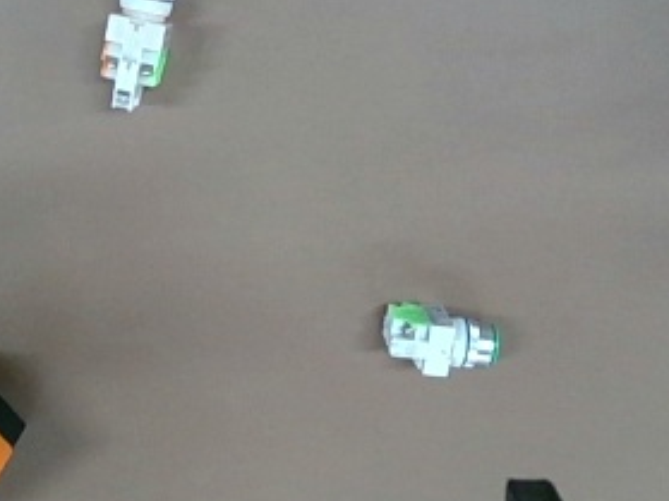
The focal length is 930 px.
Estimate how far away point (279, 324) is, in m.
0.545
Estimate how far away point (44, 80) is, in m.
0.515
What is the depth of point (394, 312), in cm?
52.7
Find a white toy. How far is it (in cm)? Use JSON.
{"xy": [135, 49], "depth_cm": 48.5}
